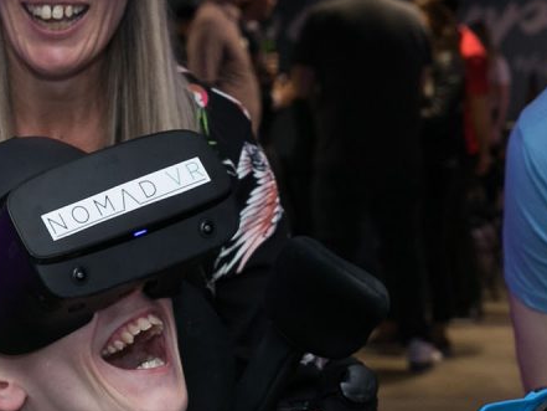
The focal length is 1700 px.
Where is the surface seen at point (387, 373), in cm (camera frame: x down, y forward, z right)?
(61, 626, 42)

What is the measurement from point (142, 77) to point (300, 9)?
1448cm

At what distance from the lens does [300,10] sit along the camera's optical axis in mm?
16099

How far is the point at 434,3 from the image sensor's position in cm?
716

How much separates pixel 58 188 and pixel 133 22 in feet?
2.14

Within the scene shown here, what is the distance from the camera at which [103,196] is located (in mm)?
1050

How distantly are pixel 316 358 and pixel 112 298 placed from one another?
13.1 inches

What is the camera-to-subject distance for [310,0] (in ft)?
52.6

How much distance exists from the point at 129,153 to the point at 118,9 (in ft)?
1.89

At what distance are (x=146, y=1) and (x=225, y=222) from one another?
625 mm

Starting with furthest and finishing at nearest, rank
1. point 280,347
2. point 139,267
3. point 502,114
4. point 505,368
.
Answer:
point 502,114
point 505,368
point 280,347
point 139,267

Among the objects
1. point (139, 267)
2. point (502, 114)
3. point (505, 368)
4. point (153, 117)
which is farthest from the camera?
point (502, 114)

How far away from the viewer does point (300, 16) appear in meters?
15.9

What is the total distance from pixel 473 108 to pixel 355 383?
248 inches

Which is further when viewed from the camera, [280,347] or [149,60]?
[149,60]

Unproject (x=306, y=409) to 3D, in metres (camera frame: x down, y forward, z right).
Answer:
(0.16, 1.32, 0.03)

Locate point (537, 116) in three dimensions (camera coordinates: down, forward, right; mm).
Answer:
(-98, 1860, 290)

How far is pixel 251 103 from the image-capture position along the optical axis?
20.1 ft

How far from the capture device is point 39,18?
1.60 m

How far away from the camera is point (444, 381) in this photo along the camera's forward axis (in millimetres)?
6008

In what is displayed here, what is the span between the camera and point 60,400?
47.7 inches
